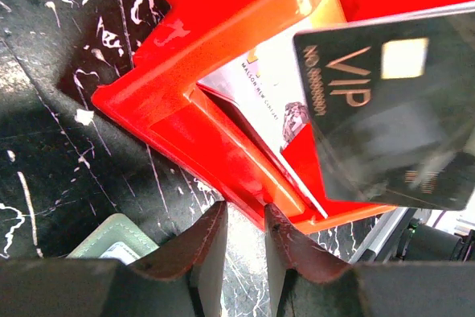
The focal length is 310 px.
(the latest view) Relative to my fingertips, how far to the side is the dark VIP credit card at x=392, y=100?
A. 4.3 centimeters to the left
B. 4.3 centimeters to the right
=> B
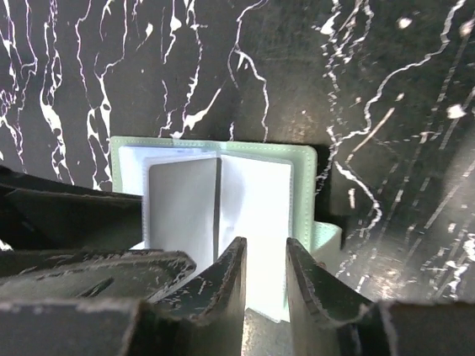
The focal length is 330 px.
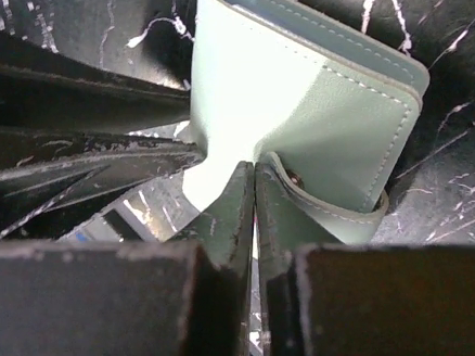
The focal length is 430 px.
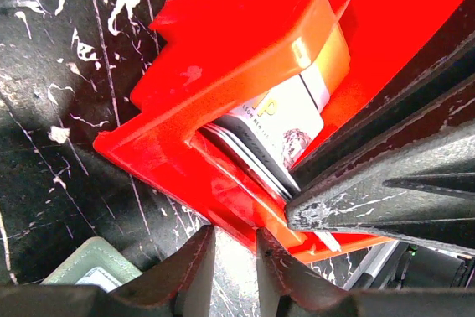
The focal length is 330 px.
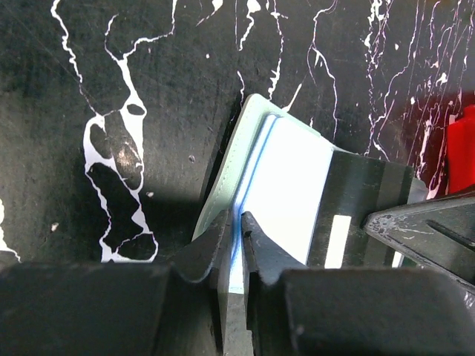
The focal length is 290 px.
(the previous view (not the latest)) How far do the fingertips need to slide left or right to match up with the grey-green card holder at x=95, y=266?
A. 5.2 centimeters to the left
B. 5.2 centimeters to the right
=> A
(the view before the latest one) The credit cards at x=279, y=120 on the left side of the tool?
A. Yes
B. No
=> B
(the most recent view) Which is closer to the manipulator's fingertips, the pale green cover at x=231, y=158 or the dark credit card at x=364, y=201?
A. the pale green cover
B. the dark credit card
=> A
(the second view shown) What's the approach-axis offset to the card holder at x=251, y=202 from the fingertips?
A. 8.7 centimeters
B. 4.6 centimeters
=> B
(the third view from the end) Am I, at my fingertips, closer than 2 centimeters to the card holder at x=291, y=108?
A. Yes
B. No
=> B
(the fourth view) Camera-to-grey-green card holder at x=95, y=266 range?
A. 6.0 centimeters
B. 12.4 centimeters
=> B
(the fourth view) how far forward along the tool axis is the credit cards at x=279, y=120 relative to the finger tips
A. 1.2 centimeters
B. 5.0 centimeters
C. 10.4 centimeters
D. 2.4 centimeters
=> B
